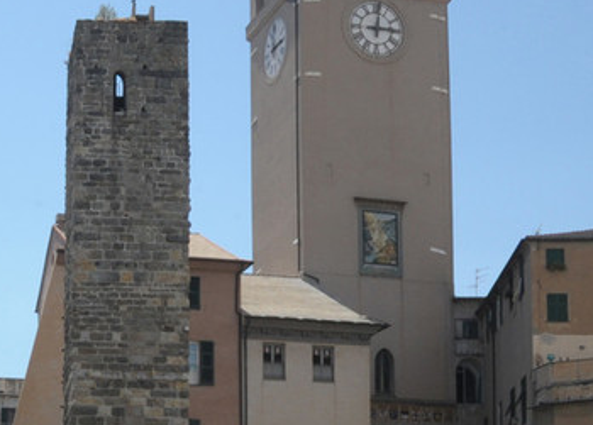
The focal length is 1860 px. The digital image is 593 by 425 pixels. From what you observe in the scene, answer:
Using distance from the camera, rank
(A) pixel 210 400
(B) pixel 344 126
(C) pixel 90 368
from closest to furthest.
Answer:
(C) pixel 90 368 → (A) pixel 210 400 → (B) pixel 344 126

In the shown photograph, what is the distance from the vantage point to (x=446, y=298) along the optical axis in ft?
216

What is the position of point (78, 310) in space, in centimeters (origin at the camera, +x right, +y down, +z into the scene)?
(-471, 212, 4007)

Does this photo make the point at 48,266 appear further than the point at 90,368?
Yes

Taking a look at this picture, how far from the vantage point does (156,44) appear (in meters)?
41.6

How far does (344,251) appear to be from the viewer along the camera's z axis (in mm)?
64774

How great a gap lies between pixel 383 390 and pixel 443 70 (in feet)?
40.2

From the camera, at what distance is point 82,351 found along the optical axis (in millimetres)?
39864

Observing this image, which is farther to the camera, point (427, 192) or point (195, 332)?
point (427, 192)

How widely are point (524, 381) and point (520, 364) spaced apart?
3.17 feet

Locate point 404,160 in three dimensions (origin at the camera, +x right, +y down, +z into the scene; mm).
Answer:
(3827, -1868, 66491)

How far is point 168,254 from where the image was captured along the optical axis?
40.7m

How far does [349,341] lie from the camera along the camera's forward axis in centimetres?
5736

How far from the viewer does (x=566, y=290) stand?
57.5 meters

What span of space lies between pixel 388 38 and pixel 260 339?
15748 mm

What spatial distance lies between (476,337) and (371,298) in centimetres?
443

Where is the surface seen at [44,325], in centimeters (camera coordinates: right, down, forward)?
(-785, 354, 5778)

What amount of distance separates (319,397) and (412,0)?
18.0 m

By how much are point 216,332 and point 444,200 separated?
14.1 meters

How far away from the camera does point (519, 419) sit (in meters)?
57.9

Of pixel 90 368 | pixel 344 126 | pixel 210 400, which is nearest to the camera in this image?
pixel 90 368

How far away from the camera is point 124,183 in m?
40.9

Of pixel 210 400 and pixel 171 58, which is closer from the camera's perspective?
pixel 171 58
